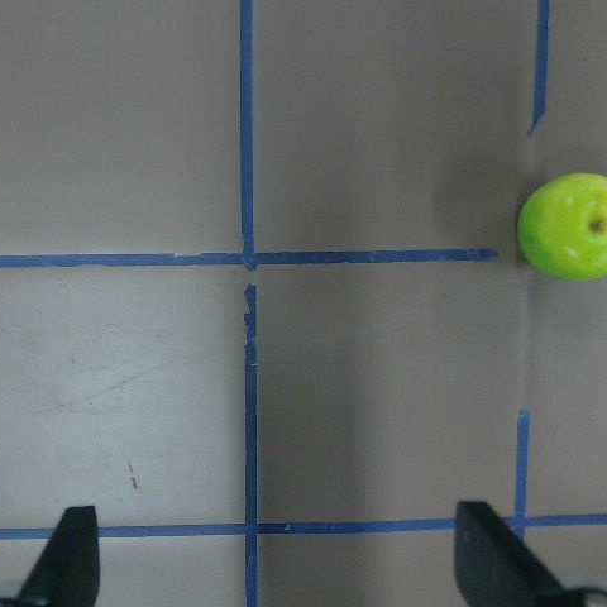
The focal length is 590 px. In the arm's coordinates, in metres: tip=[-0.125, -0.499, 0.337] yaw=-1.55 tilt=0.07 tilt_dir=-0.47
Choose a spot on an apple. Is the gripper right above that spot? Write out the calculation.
Apple: pixel (573, 220)
Going straight down, the gripper lands at: (233, 351)
Error right in the picture ≈ 0.257 m
Error up in the picture ≈ 0.100 m
Picture right, in the arm's axes = (cos(yaw), sin(yaw)) = (cos(-1.55), sin(-1.55)) = (0.021, -1.000)
Picture up, in the arm's axes = (-sin(yaw), cos(yaw)) = (1.000, 0.021)
Move = error right × picture right + error up × picture up = 0.257 × (0.021, -1.000) + 0.100 × (1.000, 0.021) = (0.105, -0.255) m
Goal = tip + move = (-0.125, -0.499) + (0.105, -0.255) = (-0.020, -0.754) m
Distance to move = √(0.105² + (-0.255)²) = 0.276 m
Lined up (within 0.02 m)? 0.276 ≥ 0.02, so no
